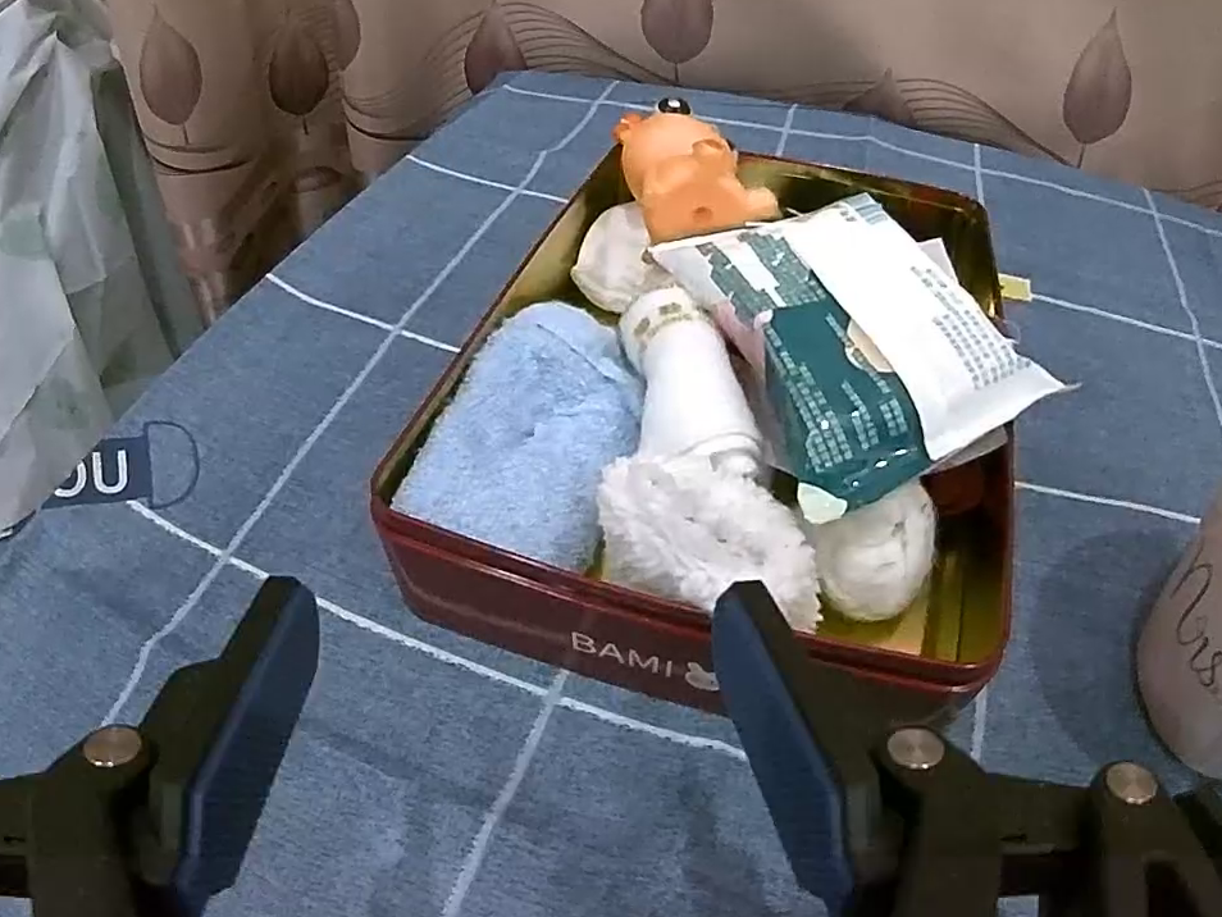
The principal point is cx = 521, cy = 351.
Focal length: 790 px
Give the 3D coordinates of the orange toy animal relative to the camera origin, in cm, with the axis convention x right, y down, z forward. (6.4, -7.0, 27.7)
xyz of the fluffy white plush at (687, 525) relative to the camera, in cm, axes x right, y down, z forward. (4.0, 3.4, 17.5)
